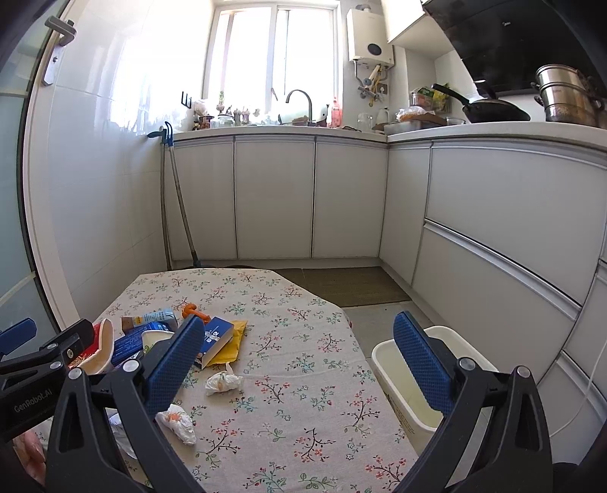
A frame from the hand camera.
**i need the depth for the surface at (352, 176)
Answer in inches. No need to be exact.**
46 in

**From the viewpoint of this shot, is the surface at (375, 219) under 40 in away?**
Nope

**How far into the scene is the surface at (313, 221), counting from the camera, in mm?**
1222 mm

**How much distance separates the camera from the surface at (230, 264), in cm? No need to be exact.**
126 cm

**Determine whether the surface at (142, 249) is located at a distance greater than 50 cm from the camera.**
Yep

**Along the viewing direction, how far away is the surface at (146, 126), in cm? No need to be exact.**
80 cm

